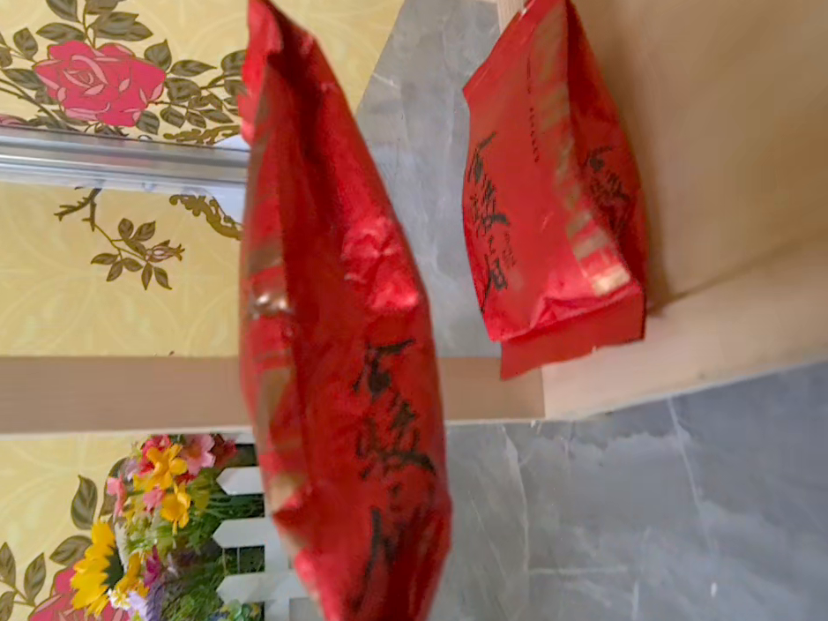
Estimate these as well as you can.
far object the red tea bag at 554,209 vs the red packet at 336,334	the red tea bag
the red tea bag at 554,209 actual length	10.3 cm
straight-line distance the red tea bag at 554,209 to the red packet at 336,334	9.4 cm
